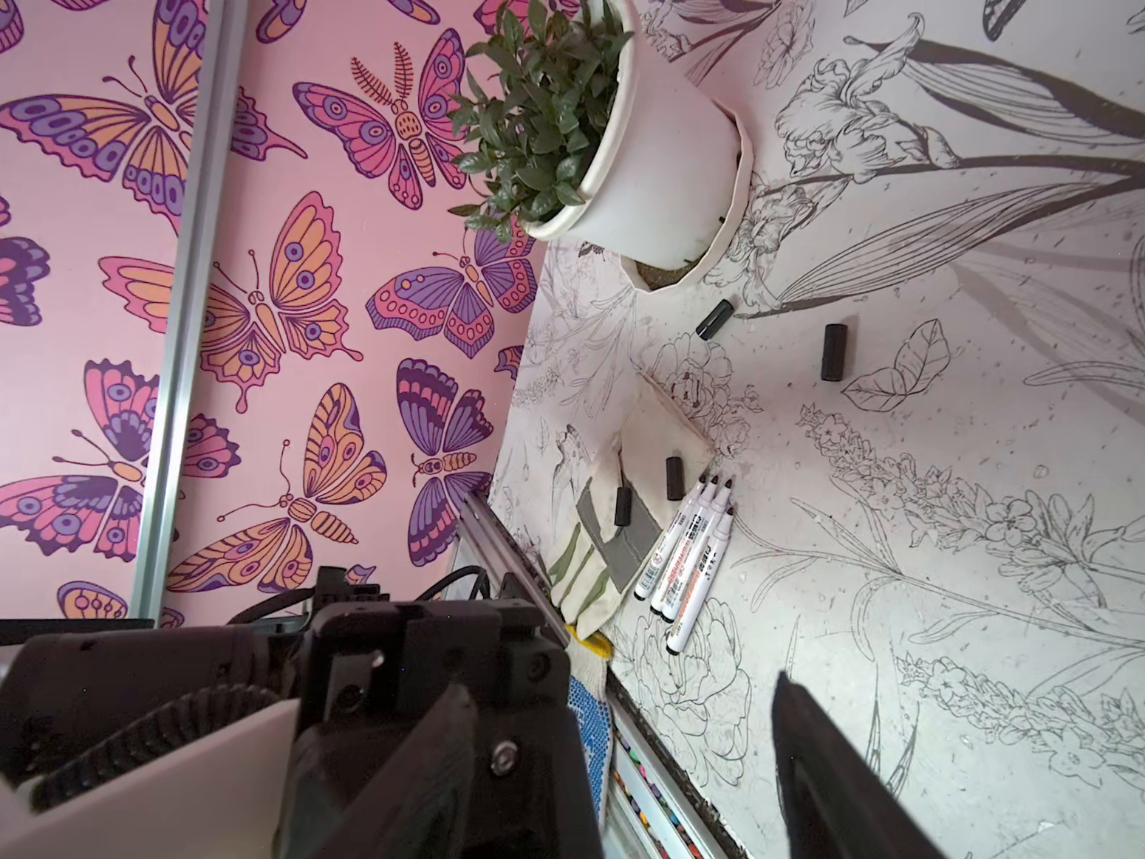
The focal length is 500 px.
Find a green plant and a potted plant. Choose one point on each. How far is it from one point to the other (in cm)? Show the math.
Green plant: at (540, 127), depth ~ 34.8 cm
Potted plant: at (603, 158), depth ~ 33.2 cm
Gap in the image plane ~ 5.3 cm
Depth gap = 34.8 - 33.2 = 1.6 cm
Total distance = sqrt(gap in the image plane**2 + depth gap**2) = sqrt(5.3**2 + 1.6**2) = 5.5 cm
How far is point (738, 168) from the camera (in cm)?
41.1
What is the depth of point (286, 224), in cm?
60.9
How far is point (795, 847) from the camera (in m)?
0.09
